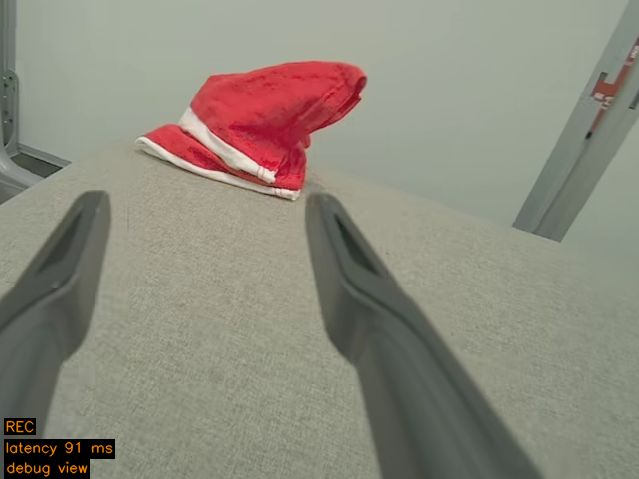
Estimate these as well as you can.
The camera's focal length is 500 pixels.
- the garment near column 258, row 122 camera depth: 43.6 centimeters
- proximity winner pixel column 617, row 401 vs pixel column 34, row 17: Pixel column 617, row 401
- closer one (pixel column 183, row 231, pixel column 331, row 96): Pixel column 183, row 231
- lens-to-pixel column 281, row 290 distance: 34.1 centimeters
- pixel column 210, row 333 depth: 29.3 centimeters
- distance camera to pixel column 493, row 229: 52.8 centimeters
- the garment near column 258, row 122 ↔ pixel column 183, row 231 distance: 13.1 centimeters
